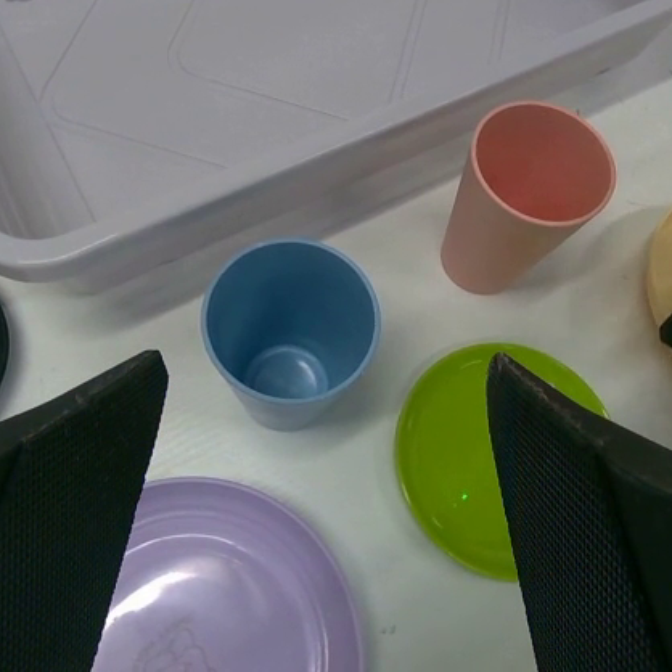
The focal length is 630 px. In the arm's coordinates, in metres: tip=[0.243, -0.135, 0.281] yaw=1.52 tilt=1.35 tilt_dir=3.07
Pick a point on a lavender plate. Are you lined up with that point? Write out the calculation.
Lavender plate: pixel (230, 587)
Spot straight below the gripper: (288, 510)
Offset right in the image: about -0.031 m
Offset up in the image: about -0.042 m
Image right, in the arm's axes = (cos(yaw), sin(yaw)) = (cos(1.52), sin(1.52)) = (0.051, 0.999)
Image up, in the arm's axes = (-sin(yaw), cos(yaw)) = (-0.999, 0.051)
Move = offset right * image right + offset up * image up = -0.031 * (0.051, 0.999) + (-0.042) * (-0.999, 0.051) = (0.040, -0.033) m
Goal = tip + move = (0.243, -0.135) + (0.040, -0.033) = (0.283, -0.168) m
Distance to move = sqrt(0.040^2 + (-0.033)^2) = 0.052 m
Lined up (within 0.02 m)? 0.052 >= 0.02, so no
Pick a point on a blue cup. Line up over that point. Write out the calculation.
Blue cup: pixel (291, 309)
Spot straight below the gripper: (288, 510)
Offset right in the image: about -0.005 m
Offset up in the image: about 0.113 m
Image right, in the arm's axes = (cos(yaw), sin(yaw)) = (cos(1.52), sin(1.52)) = (0.051, 0.999)
Image up, in the arm's axes = (-sin(yaw), cos(yaw)) = (-0.999, 0.051)
Move = offset right * image right + offset up * image up = -0.005 * (0.051, 0.999) + 0.113 * (-0.999, 0.051) = (-0.113, 0.001) m
Goal = tip + move = (0.243, -0.135) + (-0.113, 0.001) = (0.130, -0.134) m
Distance to move = sqrt((-0.113)^2 + 0.001^2) = 0.113 m
Lined up already (within 0.02 m)? 0.113 >= 0.02, so no
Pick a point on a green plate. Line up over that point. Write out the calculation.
Green plate: pixel (446, 458)
Spot straight below the gripper: (288, 510)
Offset right in the image: about 0.101 m
Offset up in the image: about 0.037 m
Image right, in the arm's axes = (cos(yaw), sin(yaw)) = (cos(1.52), sin(1.52)) = (0.051, 0.999)
Image up, in the arm's axes = (-sin(yaw), cos(yaw)) = (-0.999, 0.051)
Move = offset right * image right + offset up * image up = 0.101 * (0.051, 0.999) + 0.037 * (-0.999, 0.051) = (-0.032, 0.103) m
Goal = tip + move = (0.243, -0.135) + (-0.032, 0.103) = (0.211, -0.032) m
Distance to move = sqrt((-0.032)^2 + 0.103^2) = 0.108 m
Lined up already (within 0.02 m)? 0.108 >= 0.02, so no
